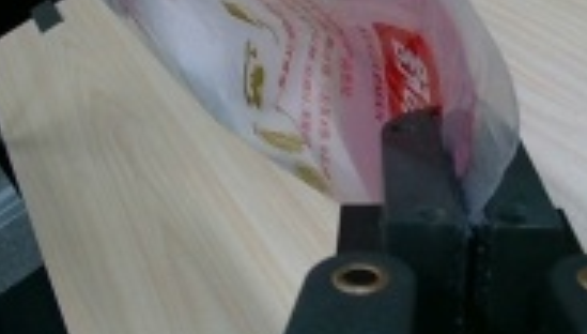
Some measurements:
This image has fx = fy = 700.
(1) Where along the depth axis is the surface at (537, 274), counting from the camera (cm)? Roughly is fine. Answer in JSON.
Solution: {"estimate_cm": 8}
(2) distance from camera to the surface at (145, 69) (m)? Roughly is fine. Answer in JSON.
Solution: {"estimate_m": 0.51}
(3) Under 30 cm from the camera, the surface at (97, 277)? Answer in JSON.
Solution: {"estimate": false}
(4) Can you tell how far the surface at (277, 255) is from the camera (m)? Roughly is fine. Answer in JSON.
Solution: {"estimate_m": 0.36}
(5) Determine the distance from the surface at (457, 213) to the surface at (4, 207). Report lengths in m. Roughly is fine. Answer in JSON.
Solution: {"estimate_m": 1.48}
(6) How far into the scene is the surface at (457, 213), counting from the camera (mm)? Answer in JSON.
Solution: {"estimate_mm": 81}
